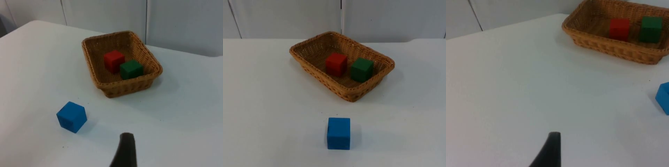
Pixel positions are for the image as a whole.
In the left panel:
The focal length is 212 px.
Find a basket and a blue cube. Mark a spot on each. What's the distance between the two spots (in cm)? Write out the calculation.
Basket: at (121, 86), depth ≈ 56.2 cm
Blue cube: at (71, 116), depth ≈ 49.6 cm
Offset across the image ≈ 13.9 cm
Depth offset = 56.2 - 49.6 = 6.6 cm
Total distance = √(offset across the image² + depth offset²) = √(13.9² + 6.6²) = 15.4 cm
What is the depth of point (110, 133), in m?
0.510
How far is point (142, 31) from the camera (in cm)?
81.4
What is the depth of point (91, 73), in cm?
59.3
